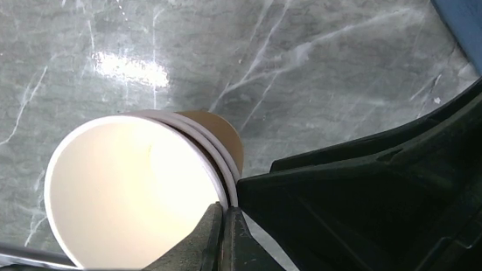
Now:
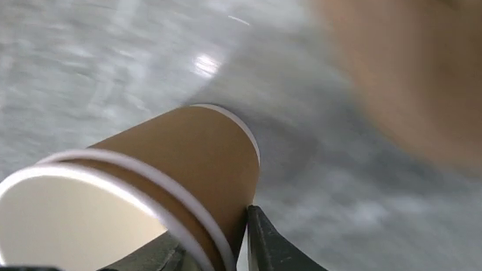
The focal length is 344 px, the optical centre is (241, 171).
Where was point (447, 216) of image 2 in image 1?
[352, 40]
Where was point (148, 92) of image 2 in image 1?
out of view
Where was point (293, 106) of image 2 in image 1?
out of view
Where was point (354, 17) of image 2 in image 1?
out of view
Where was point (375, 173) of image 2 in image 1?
[302, 16]
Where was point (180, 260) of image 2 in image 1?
on the gripper
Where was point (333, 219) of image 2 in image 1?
[279, 64]
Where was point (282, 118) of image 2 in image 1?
out of view
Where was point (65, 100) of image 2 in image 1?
out of view
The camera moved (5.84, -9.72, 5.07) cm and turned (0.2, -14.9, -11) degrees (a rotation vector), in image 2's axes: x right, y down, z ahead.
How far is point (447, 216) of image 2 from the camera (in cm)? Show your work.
Same point in image 1: (352, 40)
Lens distortion: small
With the camera's turn undone = (352, 40) rotated by (-0.2, 14.9, 11) degrees = (490, 59)
Shift in y = 59 - 216 = -157 px
Pixels from centre = 59 - 171 = -112 px
Depth = (focal length * move down - pixels from centre * move ahead) / shift = (344 * (-9.72) - (-112) * 5.07) / (-157) = (-3343.68 - (-567.84)) / (-157) = -2775.84 / (-157) = 17.7 cm
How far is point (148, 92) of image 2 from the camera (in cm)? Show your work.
Same point in image 1: out of view, so can't triangulate
Depth: about 19.8 cm
